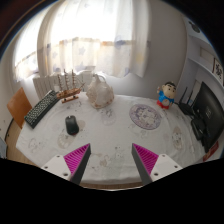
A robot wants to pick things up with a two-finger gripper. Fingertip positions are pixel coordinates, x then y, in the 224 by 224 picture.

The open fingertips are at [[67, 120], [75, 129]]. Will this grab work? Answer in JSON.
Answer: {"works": false, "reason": "too_narrow"}

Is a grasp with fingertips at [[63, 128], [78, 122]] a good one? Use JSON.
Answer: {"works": true}

